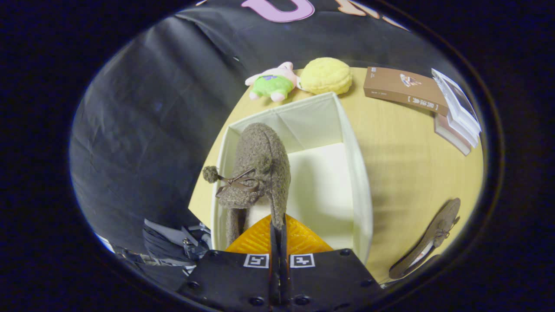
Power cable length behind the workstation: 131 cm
Estimate the distance between the camera and pixel [370, 130].
29.3 cm
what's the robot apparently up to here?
It looks like the gripper is putting a brown shoe into a white bin or taking it out.
What's the depth of the yellow bun-shaped plush at [326, 76] in this frame?
31.0 cm
Depth comparison between pixel [167, 108] and pixel [354, 90]: which is farther?
pixel [167, 108]
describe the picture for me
A wrist-camera view of a gripper at a brown shoe with a bow over a white open bin on a light wood table, with another brown shoe, two plush toys and some boxes around it.
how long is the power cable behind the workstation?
131 cm
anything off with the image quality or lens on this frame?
Strong fisheye distortion with black, vignetted corners, and the picture is a bit soft.
For the log: distance between pixel [329, 176] and the yellow bun-shaped plush at [326, 76]?
30.9 cm
